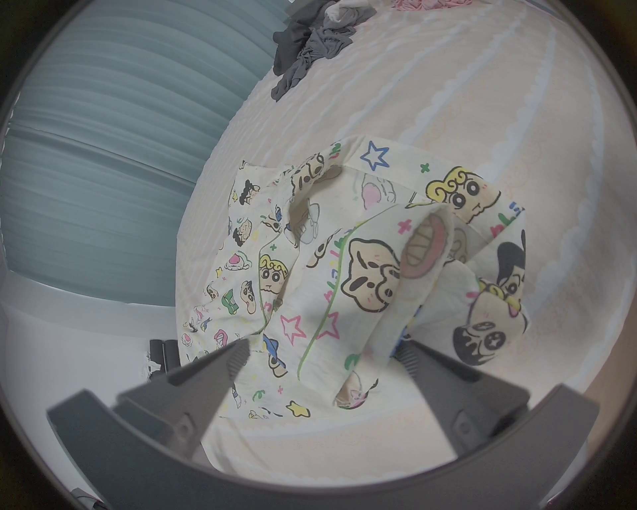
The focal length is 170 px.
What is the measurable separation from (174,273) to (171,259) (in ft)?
0.660

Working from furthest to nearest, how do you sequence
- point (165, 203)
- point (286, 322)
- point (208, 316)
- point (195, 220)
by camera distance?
point (165, 203), point (195, 220), point (208, 316), point (286, 322)

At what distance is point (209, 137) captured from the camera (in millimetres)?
994

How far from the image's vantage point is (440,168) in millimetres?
92

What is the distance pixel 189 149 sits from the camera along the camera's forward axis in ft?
3.170

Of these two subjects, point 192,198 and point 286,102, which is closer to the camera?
point 286,102

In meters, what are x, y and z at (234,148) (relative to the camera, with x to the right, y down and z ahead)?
(-0.288, -0.366, 0.494)

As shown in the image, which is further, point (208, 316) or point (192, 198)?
point (192, 198)

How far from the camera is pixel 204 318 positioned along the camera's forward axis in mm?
317

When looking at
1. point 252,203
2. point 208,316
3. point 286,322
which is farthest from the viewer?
point 208,316

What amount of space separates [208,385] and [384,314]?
0.094m

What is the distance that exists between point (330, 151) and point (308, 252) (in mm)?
96

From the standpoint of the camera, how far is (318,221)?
0.156m

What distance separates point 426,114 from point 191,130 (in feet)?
4.885

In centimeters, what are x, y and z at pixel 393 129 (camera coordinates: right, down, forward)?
(7.4, -12.3, 13.7)

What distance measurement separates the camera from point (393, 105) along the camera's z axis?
0.140 m

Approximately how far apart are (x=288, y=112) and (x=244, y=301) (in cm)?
37.2

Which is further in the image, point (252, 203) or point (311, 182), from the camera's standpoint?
point (252, 203)

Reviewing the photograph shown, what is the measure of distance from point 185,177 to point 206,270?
1221mm

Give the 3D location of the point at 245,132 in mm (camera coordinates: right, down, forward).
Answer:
(-245, -408, 471)

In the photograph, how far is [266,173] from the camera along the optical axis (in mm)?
237

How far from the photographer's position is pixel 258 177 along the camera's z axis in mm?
240

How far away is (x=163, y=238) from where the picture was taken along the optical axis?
1281 millimetres
